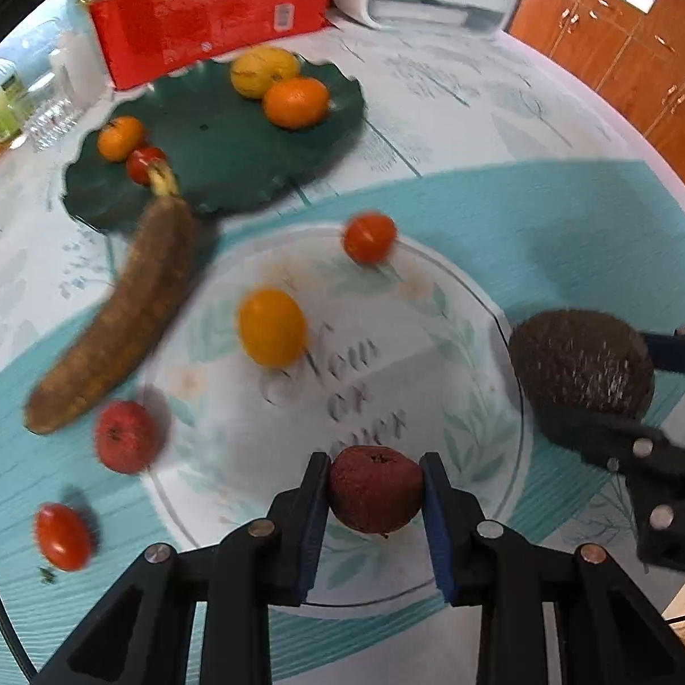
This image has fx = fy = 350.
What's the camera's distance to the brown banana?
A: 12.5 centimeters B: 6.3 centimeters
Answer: A
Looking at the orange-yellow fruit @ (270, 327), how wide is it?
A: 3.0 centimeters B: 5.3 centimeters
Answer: A
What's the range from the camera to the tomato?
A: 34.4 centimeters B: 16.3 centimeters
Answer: B
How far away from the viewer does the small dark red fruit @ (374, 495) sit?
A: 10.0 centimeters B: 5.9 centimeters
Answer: A
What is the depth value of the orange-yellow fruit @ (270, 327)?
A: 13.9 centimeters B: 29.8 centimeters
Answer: A
